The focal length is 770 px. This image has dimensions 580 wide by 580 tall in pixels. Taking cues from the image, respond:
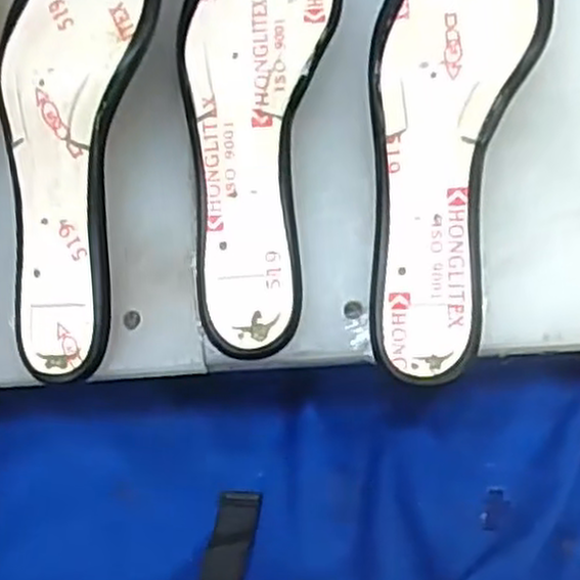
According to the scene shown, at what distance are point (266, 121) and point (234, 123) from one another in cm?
1.6

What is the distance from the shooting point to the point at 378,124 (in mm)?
413

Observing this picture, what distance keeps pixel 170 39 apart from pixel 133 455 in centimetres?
24.3

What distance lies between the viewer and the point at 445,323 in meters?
0.396

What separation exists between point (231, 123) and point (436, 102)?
102 mm

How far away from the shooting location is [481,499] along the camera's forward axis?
1.410ft

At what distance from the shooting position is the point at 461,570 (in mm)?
379

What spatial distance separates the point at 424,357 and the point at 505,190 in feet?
0.335

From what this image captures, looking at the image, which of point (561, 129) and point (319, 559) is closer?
point (319, 559)

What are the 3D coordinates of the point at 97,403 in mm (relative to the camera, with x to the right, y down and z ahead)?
(-125, 73, 483)

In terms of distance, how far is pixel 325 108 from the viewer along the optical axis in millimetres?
420

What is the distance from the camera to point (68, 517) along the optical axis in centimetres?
44.2

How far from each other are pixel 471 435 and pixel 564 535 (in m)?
0.076

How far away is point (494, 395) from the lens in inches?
18.78

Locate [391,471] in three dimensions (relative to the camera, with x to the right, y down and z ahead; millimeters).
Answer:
(57, 102, 433)

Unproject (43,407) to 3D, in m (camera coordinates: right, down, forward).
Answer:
(-0.159, 0.075, 0.477)

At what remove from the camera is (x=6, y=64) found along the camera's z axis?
39.9cm

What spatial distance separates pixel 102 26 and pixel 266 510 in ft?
0.904

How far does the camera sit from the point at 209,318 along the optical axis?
39.8 centimetres
